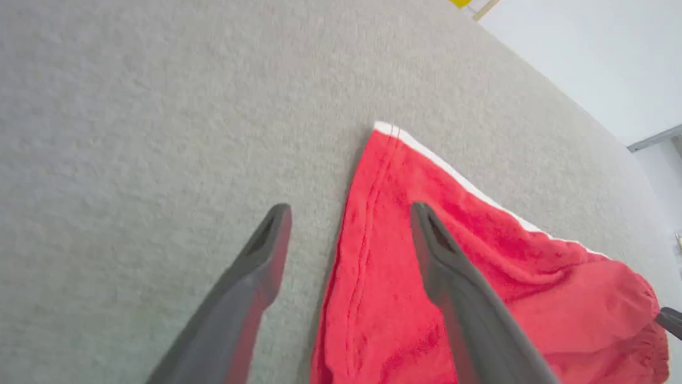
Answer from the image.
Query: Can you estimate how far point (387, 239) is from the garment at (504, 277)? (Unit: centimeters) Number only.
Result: 10
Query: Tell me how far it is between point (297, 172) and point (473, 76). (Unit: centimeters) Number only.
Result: 23
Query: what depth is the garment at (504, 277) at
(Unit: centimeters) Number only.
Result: 22
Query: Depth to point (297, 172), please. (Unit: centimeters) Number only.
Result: 18
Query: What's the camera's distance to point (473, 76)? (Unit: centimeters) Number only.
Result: 31
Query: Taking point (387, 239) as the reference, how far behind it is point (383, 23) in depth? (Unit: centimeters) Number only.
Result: 7
